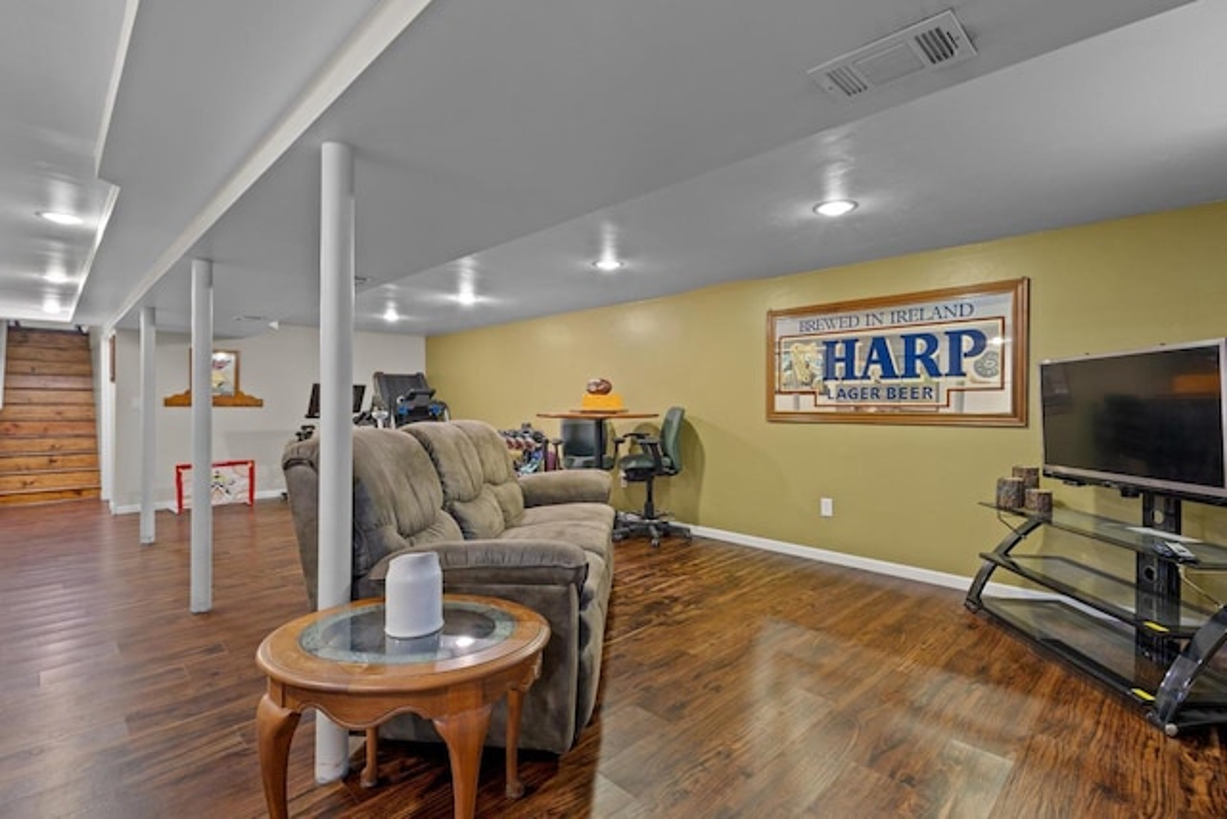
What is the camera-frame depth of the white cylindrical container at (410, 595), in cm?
149.1
